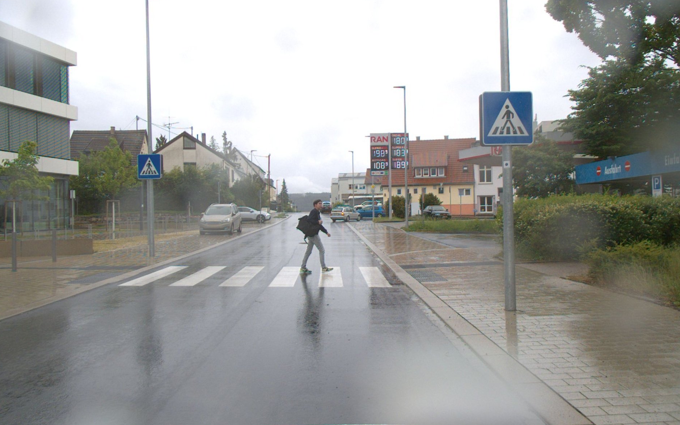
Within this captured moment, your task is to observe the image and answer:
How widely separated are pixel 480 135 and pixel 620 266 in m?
4.14

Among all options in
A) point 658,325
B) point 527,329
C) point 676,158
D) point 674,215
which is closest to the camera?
point 658,325

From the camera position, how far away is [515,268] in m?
16.0

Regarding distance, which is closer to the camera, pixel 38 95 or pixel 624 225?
pixel 624 225

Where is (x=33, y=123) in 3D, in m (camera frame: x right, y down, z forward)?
(-22.39, -6.21, 42.85)

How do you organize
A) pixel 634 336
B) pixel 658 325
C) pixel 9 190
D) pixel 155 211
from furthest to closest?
pixel 155 211, pixel 9 190, pixel 658 325, pixel 634 336

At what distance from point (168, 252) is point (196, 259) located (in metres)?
1.18

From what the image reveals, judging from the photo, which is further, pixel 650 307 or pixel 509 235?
pixel 509 235

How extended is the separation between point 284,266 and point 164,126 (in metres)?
6.45

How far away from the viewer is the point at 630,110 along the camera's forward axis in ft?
111

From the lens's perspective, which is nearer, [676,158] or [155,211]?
[676,158]

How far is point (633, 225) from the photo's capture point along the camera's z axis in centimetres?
1523

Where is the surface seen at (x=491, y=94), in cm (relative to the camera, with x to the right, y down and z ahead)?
(222, -164, 854)

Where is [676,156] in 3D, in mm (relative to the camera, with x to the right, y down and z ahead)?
(13810, -2194, 23866)

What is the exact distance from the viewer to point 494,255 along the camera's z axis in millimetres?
16651

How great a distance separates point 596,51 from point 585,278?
15.1ft

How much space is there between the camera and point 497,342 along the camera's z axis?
6617mm

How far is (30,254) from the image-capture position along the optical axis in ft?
60.3

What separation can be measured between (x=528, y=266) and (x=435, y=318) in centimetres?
649

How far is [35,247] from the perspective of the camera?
18457 mm

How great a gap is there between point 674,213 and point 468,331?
9.88 m

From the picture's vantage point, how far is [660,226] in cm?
1534

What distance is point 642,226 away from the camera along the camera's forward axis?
15.3 meters
